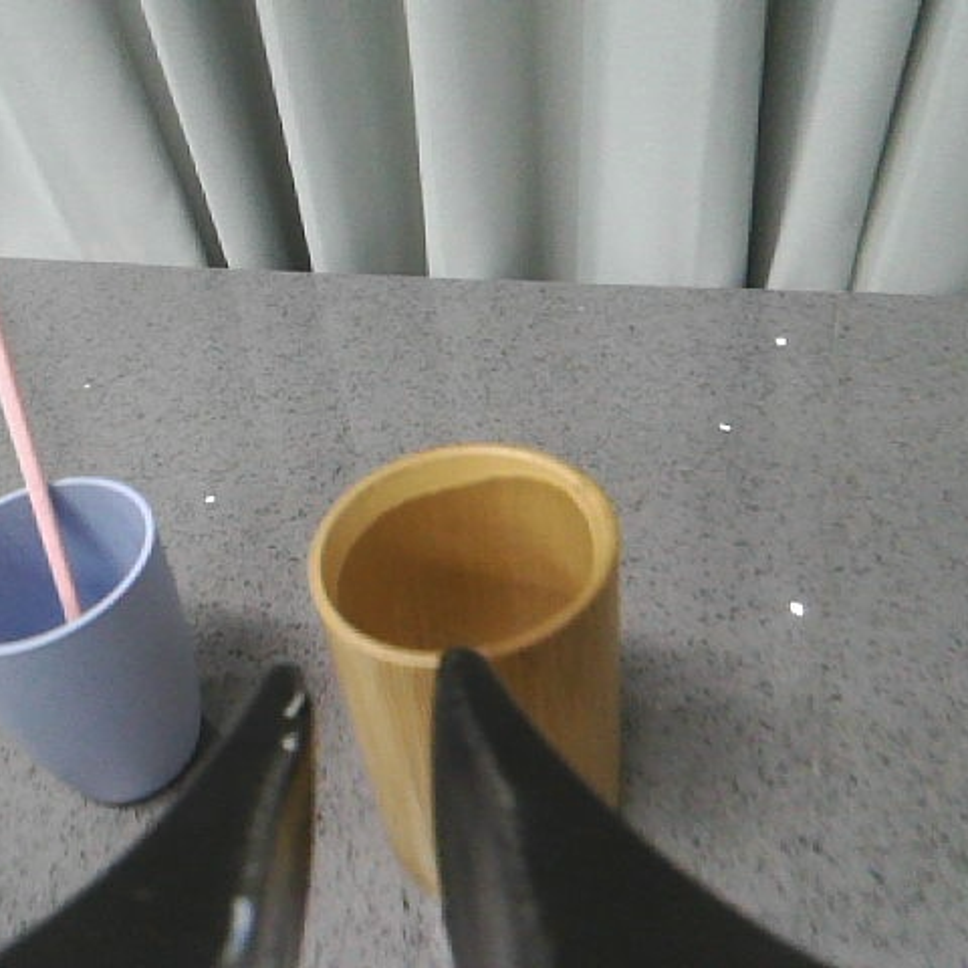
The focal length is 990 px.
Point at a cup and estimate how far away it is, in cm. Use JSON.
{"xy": [95, 690], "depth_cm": 30.7}
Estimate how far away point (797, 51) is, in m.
0.49
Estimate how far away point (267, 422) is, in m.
0.54
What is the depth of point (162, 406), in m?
0.56
